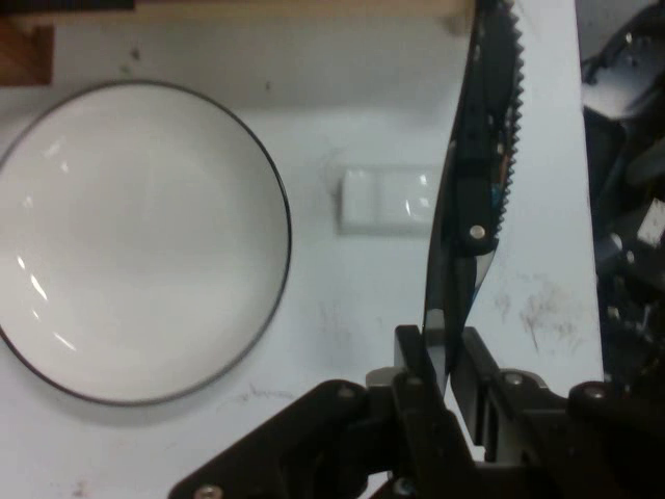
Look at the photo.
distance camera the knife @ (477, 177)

147 millimetres

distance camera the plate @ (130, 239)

367 millimetres

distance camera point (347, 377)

355 millimetres

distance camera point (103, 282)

365 millimetres

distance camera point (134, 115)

362 millimetres

